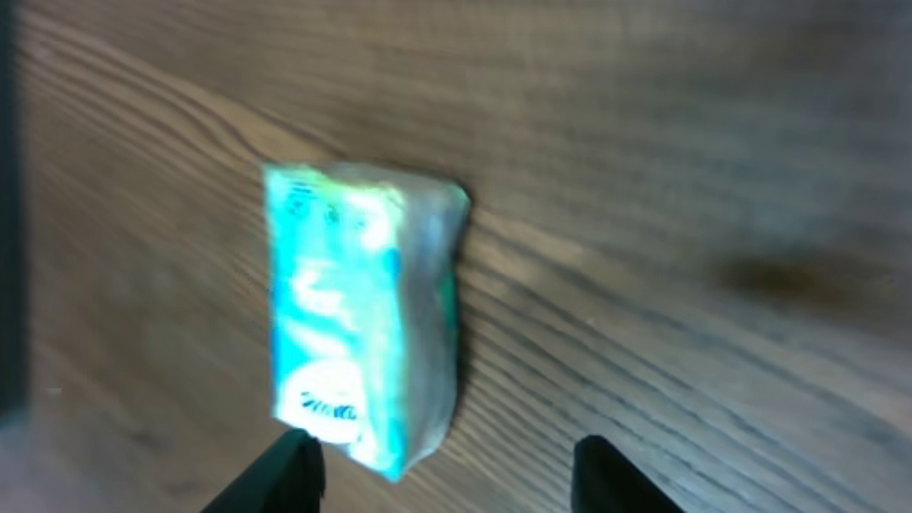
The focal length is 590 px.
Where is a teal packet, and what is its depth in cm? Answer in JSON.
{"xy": [367, 221], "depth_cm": 13.4}
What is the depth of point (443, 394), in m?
0.151
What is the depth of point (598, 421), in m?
0.142
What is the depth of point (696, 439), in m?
0.130
